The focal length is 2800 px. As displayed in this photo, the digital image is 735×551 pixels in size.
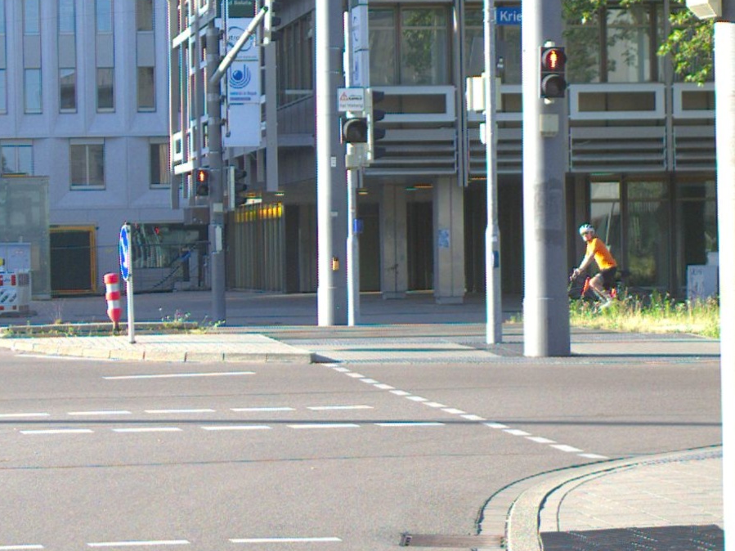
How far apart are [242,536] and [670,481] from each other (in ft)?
12.4

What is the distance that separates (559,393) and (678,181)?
4726 centimetres

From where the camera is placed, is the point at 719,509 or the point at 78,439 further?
the point at 78,439

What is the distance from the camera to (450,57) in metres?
72.7

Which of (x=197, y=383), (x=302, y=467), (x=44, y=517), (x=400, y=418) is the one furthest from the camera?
(x=197, y=383)

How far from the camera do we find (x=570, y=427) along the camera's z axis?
21424mm

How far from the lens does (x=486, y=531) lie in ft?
46.5

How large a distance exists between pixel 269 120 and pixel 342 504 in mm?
51813

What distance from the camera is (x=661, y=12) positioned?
68.2 metres

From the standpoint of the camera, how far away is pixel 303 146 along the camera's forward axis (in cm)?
6699

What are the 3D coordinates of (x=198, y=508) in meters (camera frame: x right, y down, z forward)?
(-0.91, 1.25, 15.11)

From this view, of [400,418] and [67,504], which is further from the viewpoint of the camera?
[400,418]

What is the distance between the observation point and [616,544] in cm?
1352

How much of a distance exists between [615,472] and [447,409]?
221 inches

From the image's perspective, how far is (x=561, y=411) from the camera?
22.9m

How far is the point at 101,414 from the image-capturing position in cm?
2264

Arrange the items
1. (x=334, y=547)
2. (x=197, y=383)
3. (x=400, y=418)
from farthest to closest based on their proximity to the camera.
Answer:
(x=197, y=383)
(x=400, y=418)
(x=334, y=547)

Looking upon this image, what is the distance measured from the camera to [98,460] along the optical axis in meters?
18.4

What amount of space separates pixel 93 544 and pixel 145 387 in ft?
39.5

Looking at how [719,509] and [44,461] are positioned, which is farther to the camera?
[44,461]

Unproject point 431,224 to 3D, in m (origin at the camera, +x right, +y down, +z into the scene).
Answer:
(1.71, -1.35, 74.96)

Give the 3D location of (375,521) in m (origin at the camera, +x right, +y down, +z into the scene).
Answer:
(0.04, 1.27, 14.58)

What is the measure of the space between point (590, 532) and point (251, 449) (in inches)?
222
